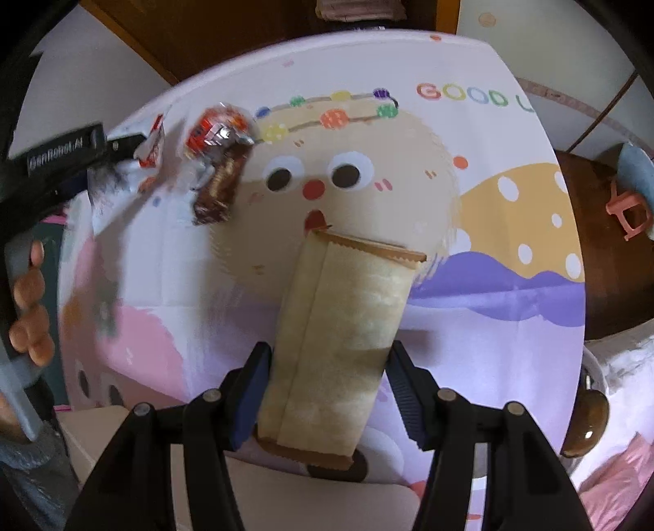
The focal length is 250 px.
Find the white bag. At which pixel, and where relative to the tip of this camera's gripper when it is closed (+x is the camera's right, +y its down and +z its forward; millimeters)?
[151, 143], offset (-163, -164, 33)

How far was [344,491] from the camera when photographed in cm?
13.2

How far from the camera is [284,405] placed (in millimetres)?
113

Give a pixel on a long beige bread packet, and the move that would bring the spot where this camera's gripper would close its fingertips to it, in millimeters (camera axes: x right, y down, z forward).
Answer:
(343, 327), offset (6, -16, -20)

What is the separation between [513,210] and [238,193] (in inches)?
8.48

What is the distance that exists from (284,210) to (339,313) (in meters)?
0.101

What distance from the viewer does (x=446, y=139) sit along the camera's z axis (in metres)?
0.156

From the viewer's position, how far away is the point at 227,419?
6.7 centimetres

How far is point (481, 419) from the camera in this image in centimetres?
6.3

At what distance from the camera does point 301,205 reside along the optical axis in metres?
0.174

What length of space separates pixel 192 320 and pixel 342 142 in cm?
18.9

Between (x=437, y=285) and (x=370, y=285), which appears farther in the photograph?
(x=437, y=285)

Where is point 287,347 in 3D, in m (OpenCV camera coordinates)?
(-0.019, 0.031, 0.113)

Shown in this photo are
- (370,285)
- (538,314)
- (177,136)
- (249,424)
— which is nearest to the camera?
(249,424)

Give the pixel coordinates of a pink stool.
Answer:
(630,213)

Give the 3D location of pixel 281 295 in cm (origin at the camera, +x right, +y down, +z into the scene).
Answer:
(-3.2, 1.0, 17.1)

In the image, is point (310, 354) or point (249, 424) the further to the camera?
point (310, 354)

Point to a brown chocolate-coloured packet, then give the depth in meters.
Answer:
[221,188], 0.180 meters

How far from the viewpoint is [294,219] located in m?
0.174

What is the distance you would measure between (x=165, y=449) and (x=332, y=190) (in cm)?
17.6

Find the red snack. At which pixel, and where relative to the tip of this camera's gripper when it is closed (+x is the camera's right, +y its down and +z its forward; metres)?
[217,131], offset (-0.095, -0.164, 0.040)

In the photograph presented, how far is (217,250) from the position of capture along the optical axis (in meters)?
0.185
